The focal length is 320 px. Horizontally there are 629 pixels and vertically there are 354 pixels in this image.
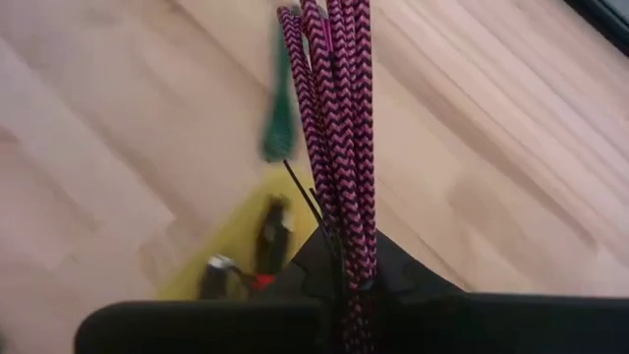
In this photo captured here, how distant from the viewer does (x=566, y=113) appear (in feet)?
1.22

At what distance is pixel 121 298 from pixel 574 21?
598 mm

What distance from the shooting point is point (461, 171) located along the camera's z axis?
32.5cm

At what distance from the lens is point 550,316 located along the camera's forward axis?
36 millimetres

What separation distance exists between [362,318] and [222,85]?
26.9 cm

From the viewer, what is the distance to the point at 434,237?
0.991 ft

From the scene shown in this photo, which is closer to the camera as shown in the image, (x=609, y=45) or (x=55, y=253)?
(x=55, y=253)

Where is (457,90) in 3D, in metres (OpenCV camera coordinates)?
(0.161, -0.097, 0.349)

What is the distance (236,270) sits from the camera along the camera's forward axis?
25.3 cm

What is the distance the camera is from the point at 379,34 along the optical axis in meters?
0.35

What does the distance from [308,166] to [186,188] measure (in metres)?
0.11

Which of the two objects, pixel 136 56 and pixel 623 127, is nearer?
pixel 136 56

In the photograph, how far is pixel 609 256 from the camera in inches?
13.23

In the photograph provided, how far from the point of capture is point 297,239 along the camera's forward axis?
0.901 ft

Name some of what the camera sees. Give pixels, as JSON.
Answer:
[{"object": "bundled pink cable", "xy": [334, 147]}]

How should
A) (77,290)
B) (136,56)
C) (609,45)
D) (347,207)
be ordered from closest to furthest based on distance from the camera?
(347,207) < (77,290) < (136,56) < (609,45)

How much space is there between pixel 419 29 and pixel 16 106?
0.39 meters

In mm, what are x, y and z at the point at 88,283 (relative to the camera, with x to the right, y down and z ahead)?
(-168, 79, 239)
